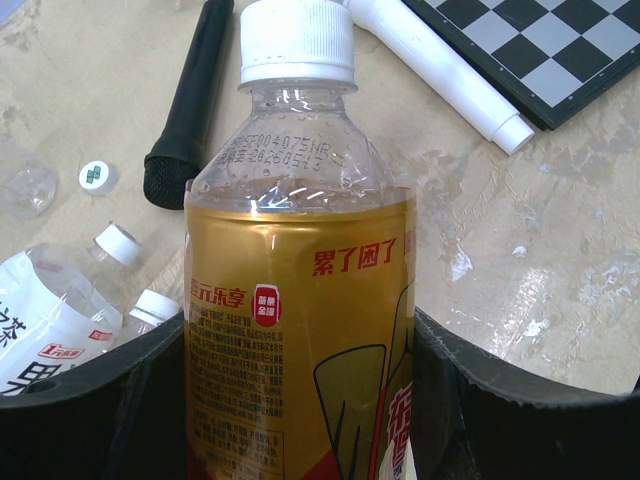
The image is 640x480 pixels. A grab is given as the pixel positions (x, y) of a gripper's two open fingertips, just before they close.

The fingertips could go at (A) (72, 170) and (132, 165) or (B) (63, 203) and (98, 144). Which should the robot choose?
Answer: A

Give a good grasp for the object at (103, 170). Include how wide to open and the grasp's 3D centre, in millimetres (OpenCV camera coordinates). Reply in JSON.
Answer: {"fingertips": [[81, 201], [119, 158]], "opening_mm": 51, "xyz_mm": [-208, -58, 356]}

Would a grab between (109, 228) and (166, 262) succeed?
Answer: Yes

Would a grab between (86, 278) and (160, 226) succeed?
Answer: No

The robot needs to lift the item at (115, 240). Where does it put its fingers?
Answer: [[104, 226], [156, 287]]

